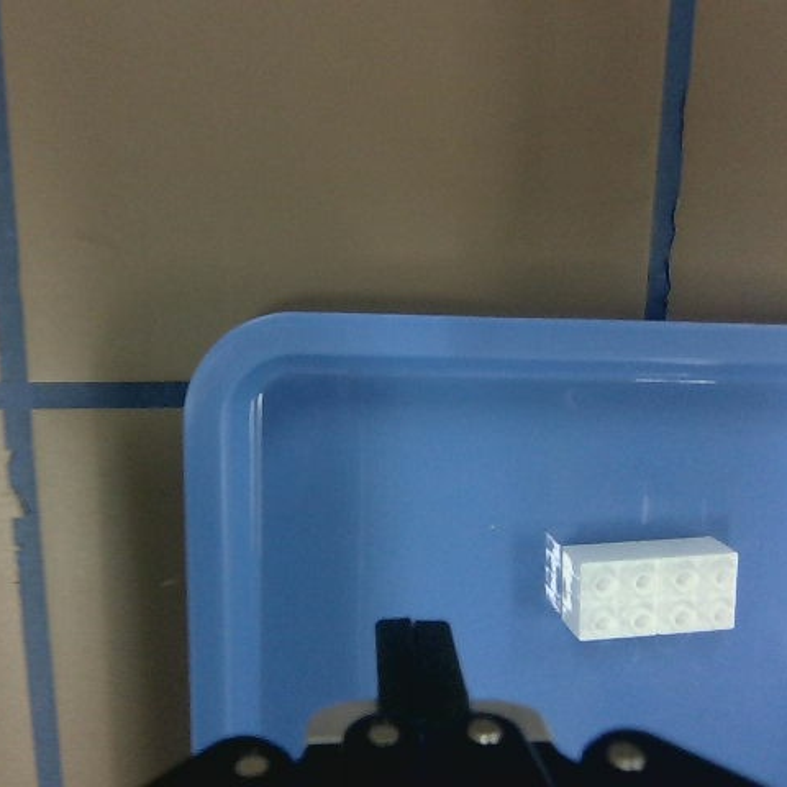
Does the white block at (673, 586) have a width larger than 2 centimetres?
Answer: Yep
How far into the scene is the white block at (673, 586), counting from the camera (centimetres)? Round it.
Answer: Depth: 29 centimetres.
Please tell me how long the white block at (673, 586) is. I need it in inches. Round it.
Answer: About 3 inches, I think.
